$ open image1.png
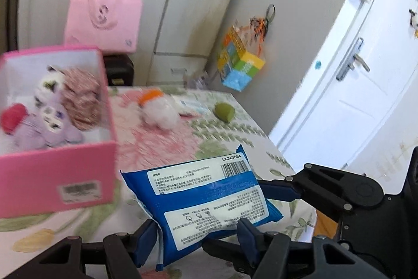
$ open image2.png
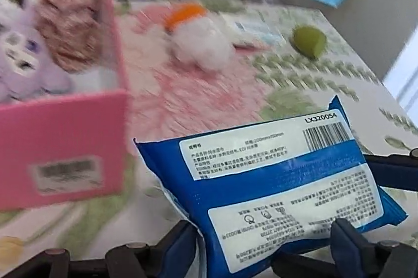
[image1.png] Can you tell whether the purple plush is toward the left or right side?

left

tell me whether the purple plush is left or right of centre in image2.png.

left

